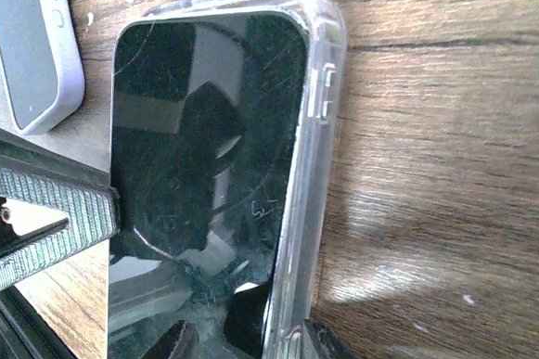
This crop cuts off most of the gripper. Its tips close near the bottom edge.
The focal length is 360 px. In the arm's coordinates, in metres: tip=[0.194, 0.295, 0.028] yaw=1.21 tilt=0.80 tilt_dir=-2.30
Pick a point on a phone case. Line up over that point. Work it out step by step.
Phone case: pixel (315, 13)
Going straight down, the gripper lands at: (249, 343)
Offset right in the image: about 0.016 m
Offset up in the image: about 0.078 m
Image right, in the arm's axes = (cos(yaw), sin(yaw)) = (cos(1.21), sin(1.21)) = (0.353, 0.936)
Image up, in the arm's axes = (-sin(yaw), cos(yaw)) = (-0.936, 0.353)
Move = offset right * image right + offset up * image up = 0.016 * (0.353, 0.936) + 0.078 * (-0.936, 0.353) = (-0.067, 0.043) m
New position = tip + move = (0.194, 0.295) + (-0.067, 0.043) = (0.127, 0.338) m
Distance to move = sqrt((-0.067)^2 + 0.043^2) = 0.080 m
Lined up before moving (within 0.02 m)? 0.080 >= 0.02, so no
